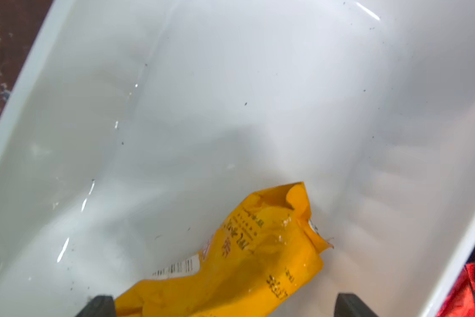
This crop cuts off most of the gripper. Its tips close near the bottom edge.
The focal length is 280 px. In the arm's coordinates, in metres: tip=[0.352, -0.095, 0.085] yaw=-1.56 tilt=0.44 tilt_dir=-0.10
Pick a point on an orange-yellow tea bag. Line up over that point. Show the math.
Orange-yellow tea bag: at (181, 316)
Where the gripper would land: (220, 269)
Gap right in the image ≈ -0.017 m
Gap up in the image ≈ -0.020 m
Image right, in the arm's axes = (cos(yaw), sin(yaw)) = (cos(-1.56), sin(-1.56)) = (0.011, -1.000)
Image up, in the arm's axes = (-sin(yaw), cos(yaw)) = (1.000, 0.011)
Move = gap right × image right + gap up × image up = -0.017 × (0.011, -1.000) + (-0.020) × (1.000, 0.011) = (-0.020, 0.017) m
Target = tip + move = (0.352, -0.095) + (-0.020, 0.017) = (0.332, -0.078) m
Distance to move = √((-0.020)² + 0.017²) = 0.026 m
Lined up already (within 0.02 m)? 0.026 ≥ 0.02, so no
